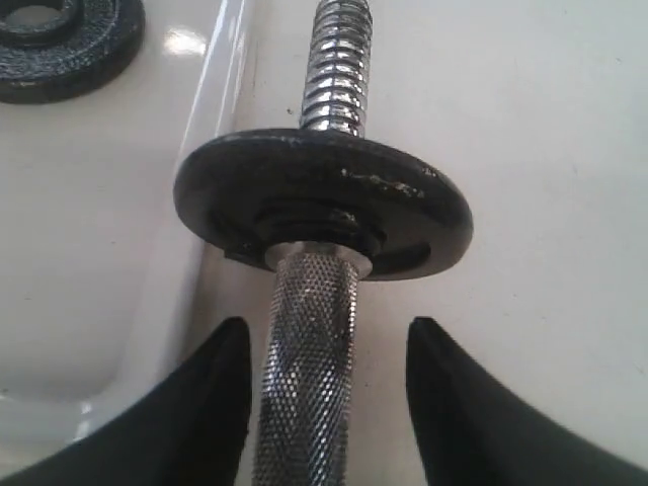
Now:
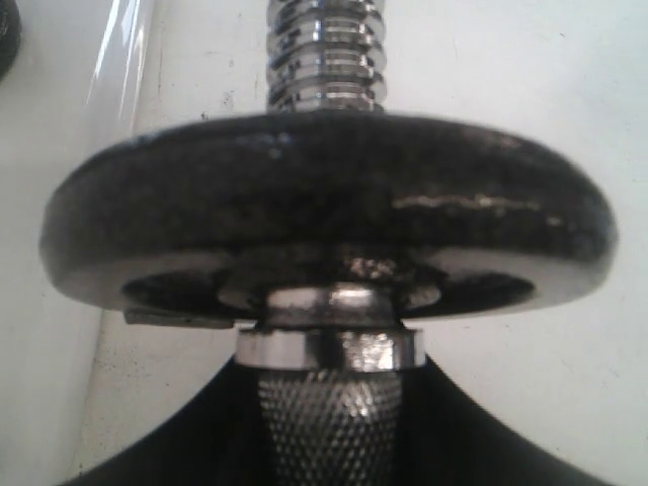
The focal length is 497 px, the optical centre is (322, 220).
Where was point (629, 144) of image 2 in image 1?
out of view
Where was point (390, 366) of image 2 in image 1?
moved
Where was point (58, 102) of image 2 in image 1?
[172, 97]
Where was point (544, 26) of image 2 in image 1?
[605, 50]
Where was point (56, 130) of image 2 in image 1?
[170, 120]
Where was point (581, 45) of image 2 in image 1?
[641, 69]
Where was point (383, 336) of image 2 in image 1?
moved
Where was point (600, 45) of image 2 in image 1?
out of view
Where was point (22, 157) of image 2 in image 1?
[142, 141]
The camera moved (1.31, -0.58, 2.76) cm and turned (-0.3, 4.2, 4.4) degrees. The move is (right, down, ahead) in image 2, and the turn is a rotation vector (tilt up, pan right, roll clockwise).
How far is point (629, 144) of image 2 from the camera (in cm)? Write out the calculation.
Same point in image 1: out of view, so can't triangulate
Depth: about 25.9 cm
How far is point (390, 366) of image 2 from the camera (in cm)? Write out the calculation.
Same point in image 1: it moved, so can't triangulate
Depth: about 7.2 cm
